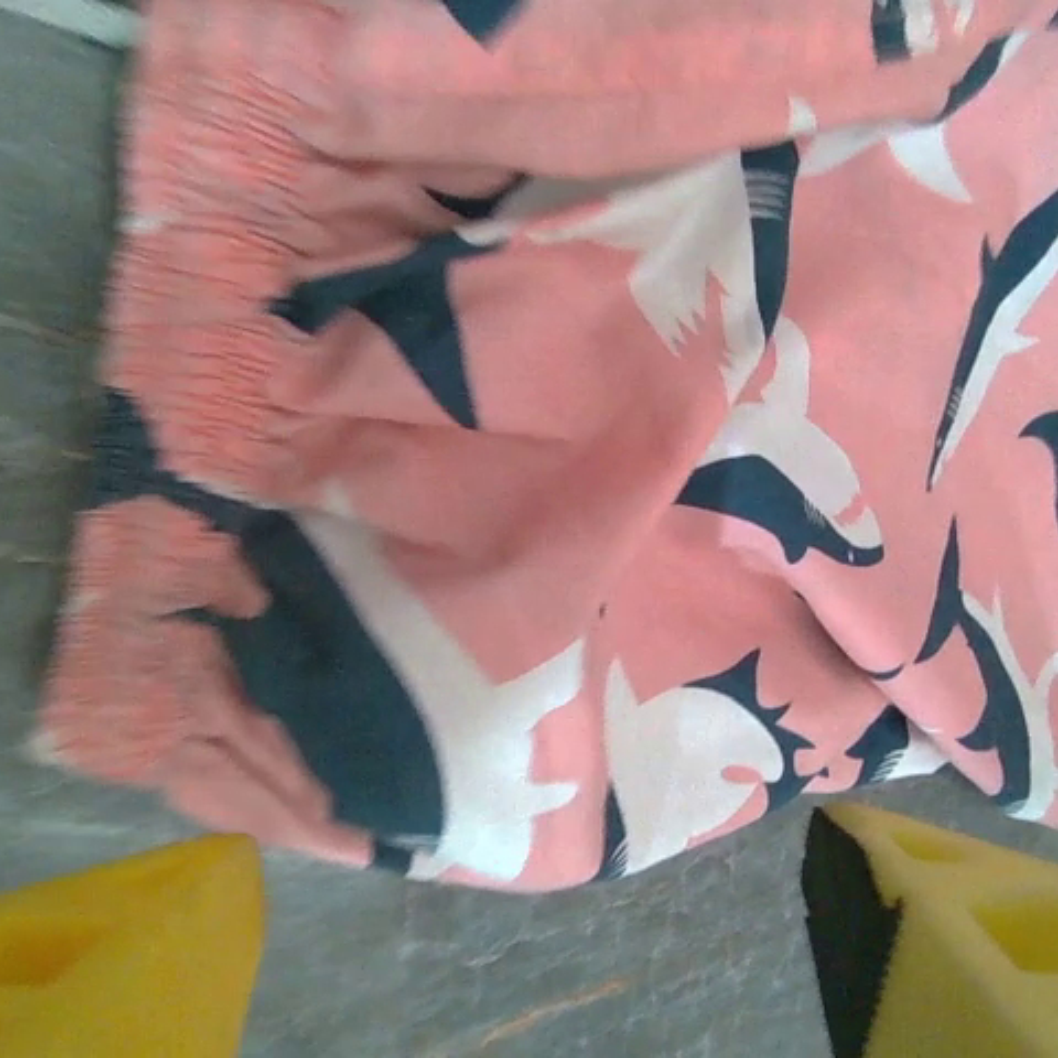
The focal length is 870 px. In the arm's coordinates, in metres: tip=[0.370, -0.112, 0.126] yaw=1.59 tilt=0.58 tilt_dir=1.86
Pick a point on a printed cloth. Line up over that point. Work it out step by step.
Printed cloth: at (664, 419)
Spot straight below the gripper: (293, 609)
Gap right in the picture: about 0.071 m
Gap up in the picture: about 0.031 m
Picture right, in the arm's axes = (cos(yaw), sin(yaw)) = (cos(1.59), sin(1.59)) = (-0.019, 1.000)
Picture up, in the arm's axes = (-sin(yaw), cos(yaw)) = (-1.000, -0.019)
Move = gap right * picture right + gap up * picture up = 0.071 * (-0.019, 1.000) + 0.031 * (-1.000, -0.019) = (-0.032, 0.070) m
New position = tip + move = (0.370, -0.112) + (-0.032, 0.070) = (0.338, -0.042) m
Distance to move = sqrt((-0.032)^2 + 0.070^2) = 0.077 m
Lined up before moving (within 0.02 m)? 0.077 >= 0.02, so no
